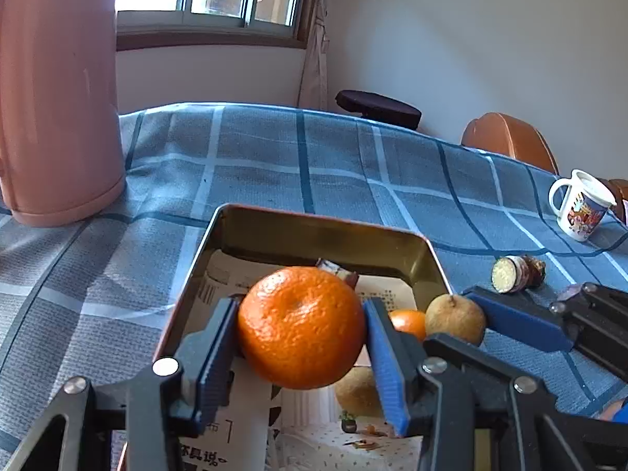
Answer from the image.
Input: If a horizontal line swept down the image from its top edge, which would it touch first, the tan round fruit at (451,313) or the pink kettle?
Output: The pink kettle.
Input: Which statement about distance from the camera is true: the large orange at (302,327) is nearer or the pink kettle is nearer?
Output: The large orange is nearer.
Input: Would moving the large orange at (302,327) rightward in the camera view bring it horizontally closer to the pink kettle?
Output: No.
Input: If you cropped inward from the left edge of this photo, which would be cut off first, the pink kettle or the large orange at (302,327)?
Output: The pink kettle.
